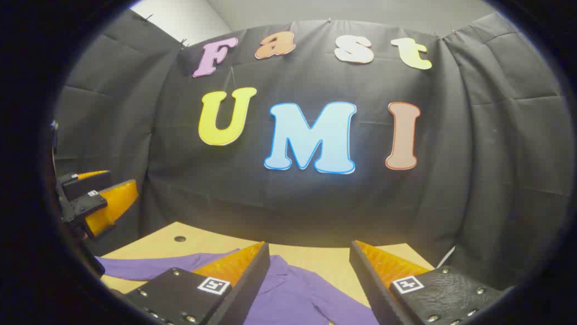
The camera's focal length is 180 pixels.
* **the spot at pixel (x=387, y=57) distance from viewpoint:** 60 cm
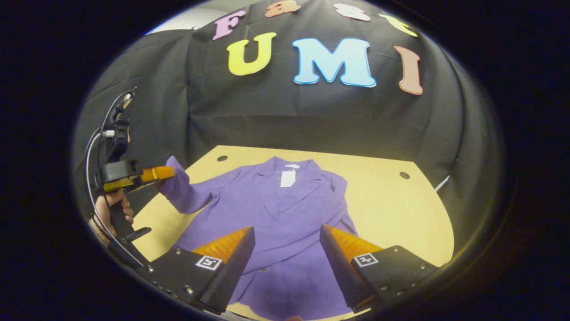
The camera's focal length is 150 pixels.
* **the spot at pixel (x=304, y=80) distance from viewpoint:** 51 cm
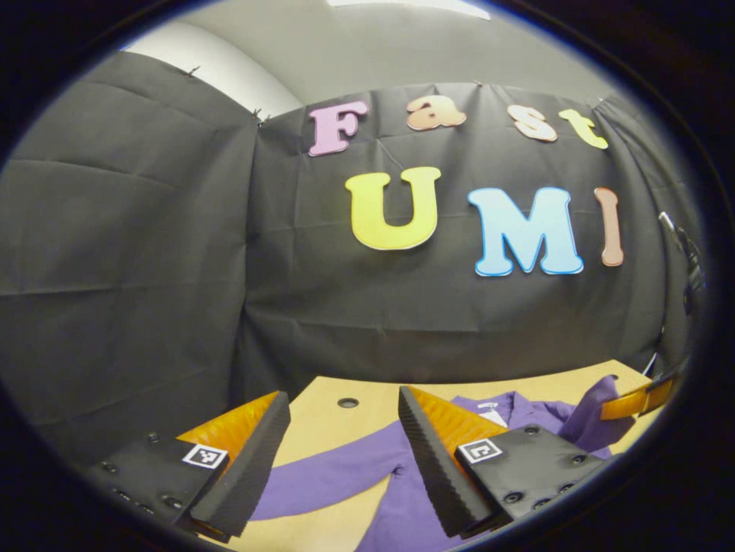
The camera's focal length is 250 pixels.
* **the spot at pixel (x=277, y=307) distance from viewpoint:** 101 cm
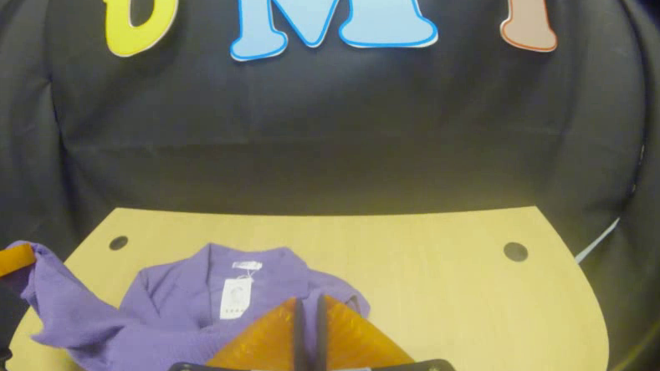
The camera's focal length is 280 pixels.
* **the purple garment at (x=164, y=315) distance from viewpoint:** 31 cm
